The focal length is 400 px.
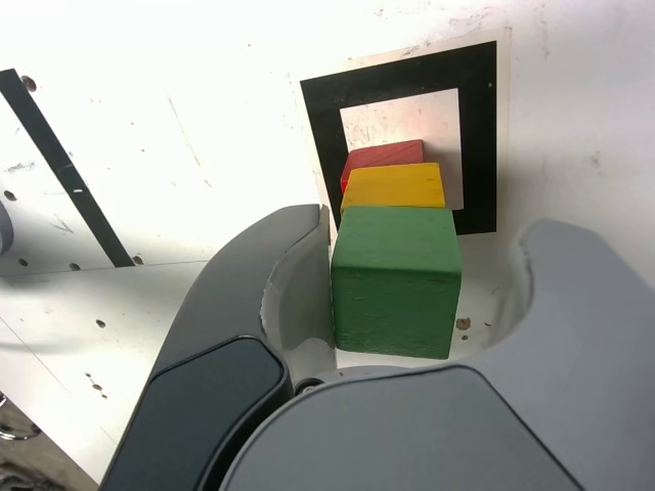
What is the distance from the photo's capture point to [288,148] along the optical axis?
0.772 ft

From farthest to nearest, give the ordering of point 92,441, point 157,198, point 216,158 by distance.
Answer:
point 92,441 → point 157,198 → point 216,158

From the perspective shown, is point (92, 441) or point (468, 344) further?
point (92, 441)

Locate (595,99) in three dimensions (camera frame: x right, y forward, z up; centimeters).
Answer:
(13.1, 19.1, 7.1)

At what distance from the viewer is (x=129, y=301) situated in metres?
0.343

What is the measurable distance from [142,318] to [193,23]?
25.2cm

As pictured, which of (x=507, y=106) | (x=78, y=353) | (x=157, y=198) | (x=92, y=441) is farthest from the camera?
(x=92, y=441)

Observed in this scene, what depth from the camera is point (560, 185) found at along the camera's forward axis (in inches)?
8.58

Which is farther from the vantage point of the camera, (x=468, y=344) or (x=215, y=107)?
(x=468, y=344)

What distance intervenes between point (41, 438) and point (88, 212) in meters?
2.751

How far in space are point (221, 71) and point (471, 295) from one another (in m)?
0.210

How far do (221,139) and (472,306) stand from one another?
199 millimetres

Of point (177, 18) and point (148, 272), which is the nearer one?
point (177, 18)

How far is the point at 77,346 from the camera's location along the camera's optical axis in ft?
1.308

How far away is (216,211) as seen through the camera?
0.271 m

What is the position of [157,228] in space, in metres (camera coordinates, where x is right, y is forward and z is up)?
(-0.121, 0.289, 0.013)

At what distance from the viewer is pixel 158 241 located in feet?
0.974

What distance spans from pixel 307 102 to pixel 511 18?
0.104 metres

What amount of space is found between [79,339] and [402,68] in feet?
1.263

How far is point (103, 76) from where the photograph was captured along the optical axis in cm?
23.0

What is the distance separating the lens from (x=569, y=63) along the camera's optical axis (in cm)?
18.5

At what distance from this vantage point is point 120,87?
0.761 ft

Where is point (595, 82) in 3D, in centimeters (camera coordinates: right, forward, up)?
(12.8, 18.7, 7.7)
